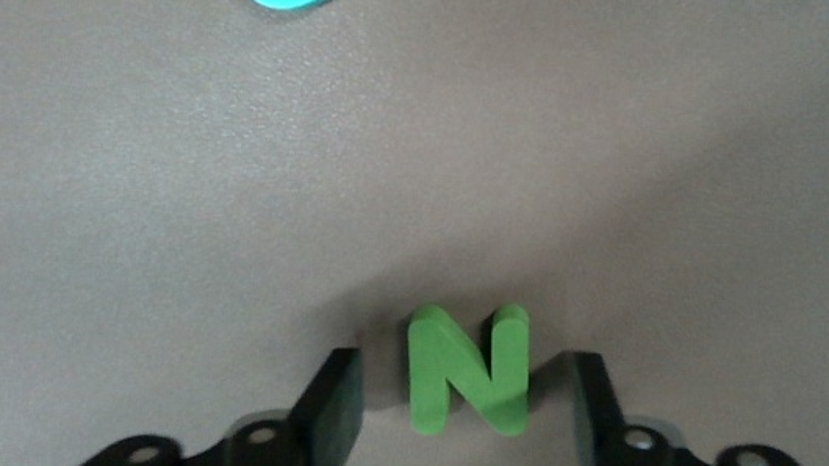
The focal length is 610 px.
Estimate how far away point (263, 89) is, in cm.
14.2
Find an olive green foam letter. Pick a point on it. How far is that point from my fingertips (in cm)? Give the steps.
Where the fingertips would meet: at (465, 398), depth: about 16.4 cm
Olive green foam letter: at (445, 358), depth: about 14.6 cm
Ahead = object depth - fingertip depth = 14.6 - 16.4 = -1.8 cm
Right of the fingertips: about -0.4 cm
Down from the fingertips: about -1.6 cm
Straight-line distance = sqrt(ahead^2 + right^2 + down^2) = sqrt((-1.8)^2 + (-0.4)^2 + (-1.6)^2) = 2.4 cm
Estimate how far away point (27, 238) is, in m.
0.149
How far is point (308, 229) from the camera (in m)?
0.148
